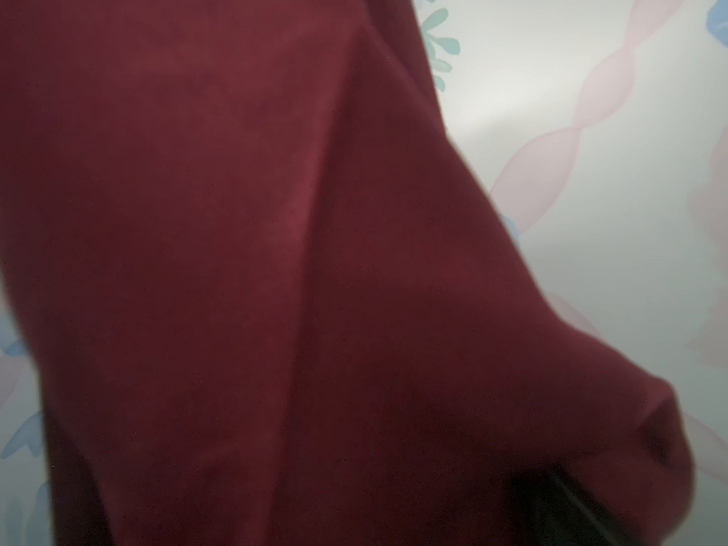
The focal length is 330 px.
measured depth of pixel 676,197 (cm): 18.5
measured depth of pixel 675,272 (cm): 18.8
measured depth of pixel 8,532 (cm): 36.1
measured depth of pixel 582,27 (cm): 20.5
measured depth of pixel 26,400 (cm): 38.4
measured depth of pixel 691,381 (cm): 18.8
